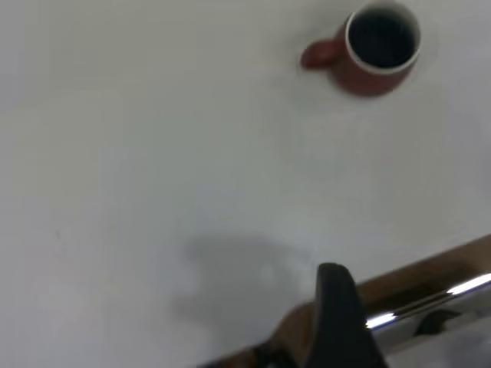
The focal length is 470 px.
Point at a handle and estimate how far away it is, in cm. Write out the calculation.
Location: (321, 55)
Opposite edges: (302, 54), (340, 54)
Size in pixels = 340 - 302 = 38 px
Real size ≈ 4.2 cm
Distance from the camera = focal length * real size / size in pixels = 470 * 4.2 / 38 = 51.9 cm
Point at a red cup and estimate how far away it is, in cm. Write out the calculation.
Location: (362, 78)
Opposite edges: (344, 22), (394, 88)
Size in pixels = sqrt((394 - 344)^2 + (88 - 22)^2) = 83 px
Real size ≈ 9.7 cm
Distance from the camera = focal length * real size / size in pixels = 470 * 9.7 / 83 = 54.9 cm
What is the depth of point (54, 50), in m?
0.593
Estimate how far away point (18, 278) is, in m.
0.577
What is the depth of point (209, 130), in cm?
58.2
